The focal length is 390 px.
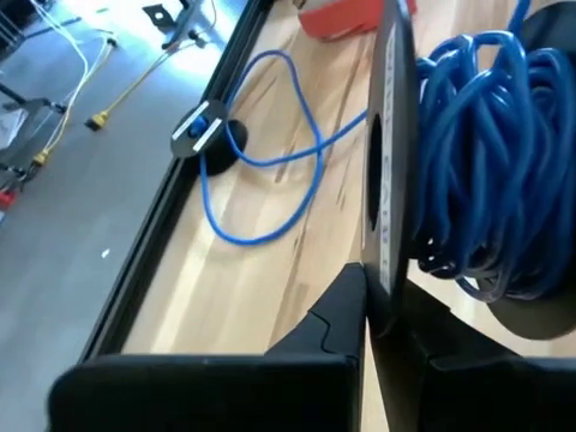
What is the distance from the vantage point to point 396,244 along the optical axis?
0.224 feet

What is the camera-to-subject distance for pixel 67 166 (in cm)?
262.0

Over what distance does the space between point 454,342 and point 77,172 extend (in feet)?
9.198

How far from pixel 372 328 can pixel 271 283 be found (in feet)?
0.698

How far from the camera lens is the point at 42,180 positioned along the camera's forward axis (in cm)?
269.3

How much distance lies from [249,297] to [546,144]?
9.90 inches

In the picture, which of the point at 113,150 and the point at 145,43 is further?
the point at 145,43

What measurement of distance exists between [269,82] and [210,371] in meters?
0.416

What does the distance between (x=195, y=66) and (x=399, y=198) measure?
266.0 cm

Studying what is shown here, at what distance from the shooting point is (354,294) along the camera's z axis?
0.272 ft

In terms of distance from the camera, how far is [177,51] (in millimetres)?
2719

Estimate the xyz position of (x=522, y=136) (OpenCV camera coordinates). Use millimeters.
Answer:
(48, -16, 75)

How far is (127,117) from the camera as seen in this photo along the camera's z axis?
257.0 cm

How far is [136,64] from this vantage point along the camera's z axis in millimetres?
2911

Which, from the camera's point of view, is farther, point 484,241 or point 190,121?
point 190,121

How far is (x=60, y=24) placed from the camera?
3906mm

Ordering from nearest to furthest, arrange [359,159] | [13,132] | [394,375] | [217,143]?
[394,375] → [359,159] → [217,143] → [13,132]

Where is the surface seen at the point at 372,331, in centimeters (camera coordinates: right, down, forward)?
(2.0, 2.7, 8.8)

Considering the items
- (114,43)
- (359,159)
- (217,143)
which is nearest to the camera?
(359,159)

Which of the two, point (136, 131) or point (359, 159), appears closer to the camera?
point (359, 159)

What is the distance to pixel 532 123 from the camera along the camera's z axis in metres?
0.075

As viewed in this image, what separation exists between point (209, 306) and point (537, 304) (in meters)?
0.264

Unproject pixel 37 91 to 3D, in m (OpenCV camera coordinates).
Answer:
(-2.101, -1.048, 3.474)
